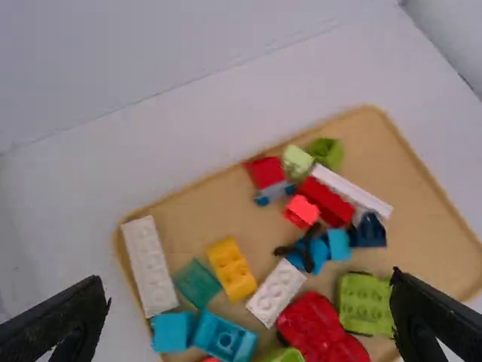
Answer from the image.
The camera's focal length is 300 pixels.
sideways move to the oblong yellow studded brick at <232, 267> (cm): 1.6 to the left
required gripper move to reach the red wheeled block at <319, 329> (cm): 7.0 to the right, then 18.0 down, then 12.4 forward
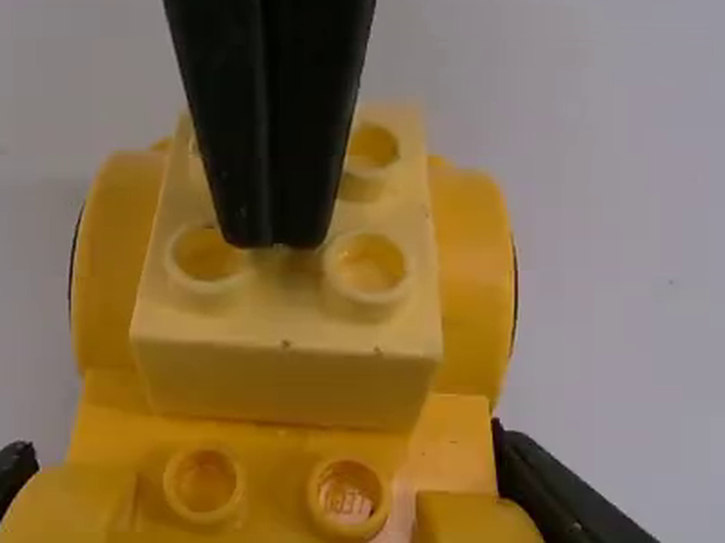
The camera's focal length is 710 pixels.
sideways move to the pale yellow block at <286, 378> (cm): 0.2 to the right
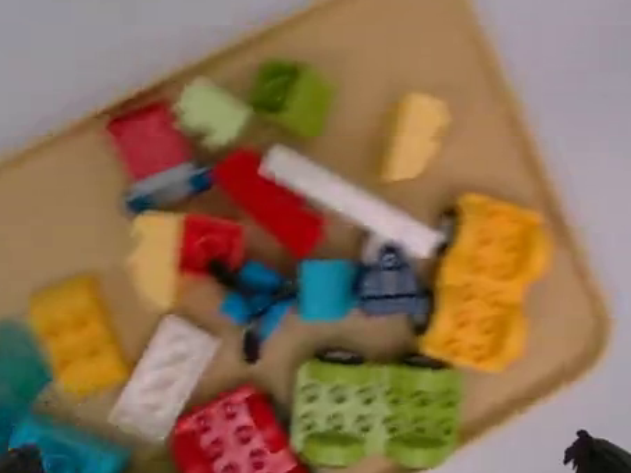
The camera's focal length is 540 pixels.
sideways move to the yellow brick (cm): 12.5 to the left
